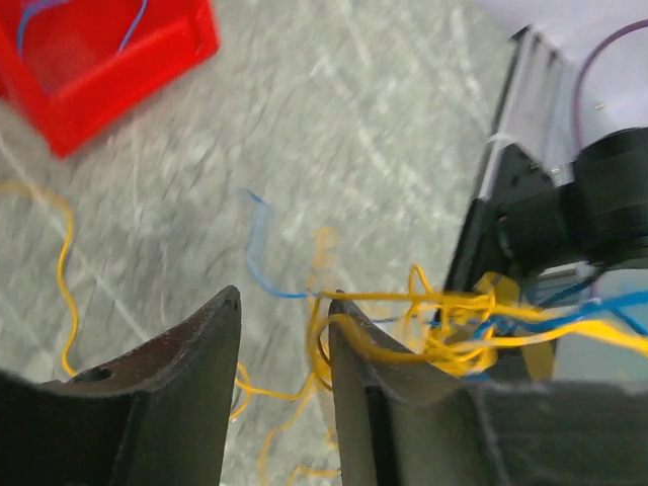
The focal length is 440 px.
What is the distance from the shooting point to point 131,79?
0.727 feet

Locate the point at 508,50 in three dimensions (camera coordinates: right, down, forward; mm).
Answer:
(206, -215, 496)

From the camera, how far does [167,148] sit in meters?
0.26

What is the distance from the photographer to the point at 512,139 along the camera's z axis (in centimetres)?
44.8

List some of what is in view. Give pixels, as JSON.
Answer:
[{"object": "loose blue cable", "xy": [255, 250]}]

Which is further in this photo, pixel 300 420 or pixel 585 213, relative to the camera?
pixel 585 213

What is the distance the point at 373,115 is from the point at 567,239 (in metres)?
0.18

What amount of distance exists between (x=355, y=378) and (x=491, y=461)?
4.9cm

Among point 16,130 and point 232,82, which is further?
point 232,82

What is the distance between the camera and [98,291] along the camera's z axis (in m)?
0.22

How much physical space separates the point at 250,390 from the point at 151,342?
0.17 m

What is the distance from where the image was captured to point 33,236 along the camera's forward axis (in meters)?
0.21

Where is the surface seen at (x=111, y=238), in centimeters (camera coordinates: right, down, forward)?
(-11.6, -0.2, 23.2)

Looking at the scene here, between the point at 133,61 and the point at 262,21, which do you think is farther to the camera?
the point at 262,21

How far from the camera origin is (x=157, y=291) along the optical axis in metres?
0.24

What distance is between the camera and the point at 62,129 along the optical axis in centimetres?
19.8

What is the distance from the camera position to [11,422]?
33 mm

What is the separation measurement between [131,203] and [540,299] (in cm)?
34.9
